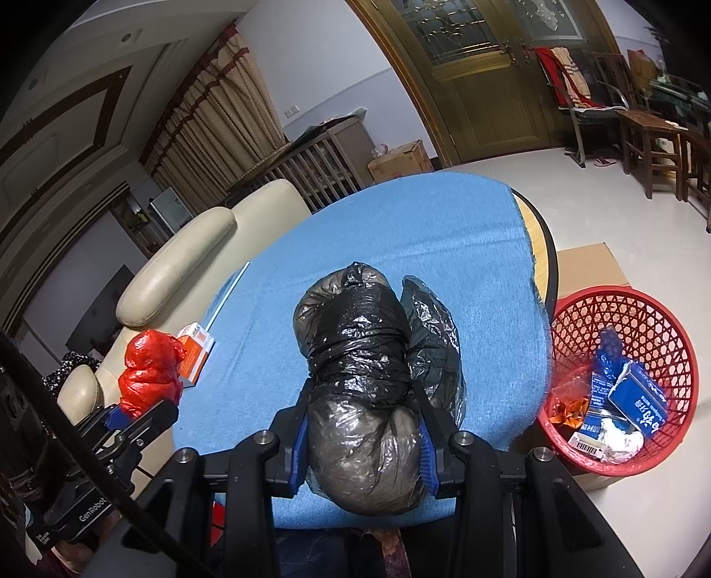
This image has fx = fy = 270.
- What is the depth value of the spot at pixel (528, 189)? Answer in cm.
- 144.7cm or so.
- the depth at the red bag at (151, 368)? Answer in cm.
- 14.8cm or so.
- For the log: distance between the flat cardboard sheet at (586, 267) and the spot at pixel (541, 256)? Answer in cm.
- Straight line: 25.5cm.
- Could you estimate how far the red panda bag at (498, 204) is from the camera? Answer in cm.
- I don't see any red panda bag in this image.
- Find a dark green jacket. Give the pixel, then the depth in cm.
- I can't answer that: there isn't a dark green jacket in the photo.
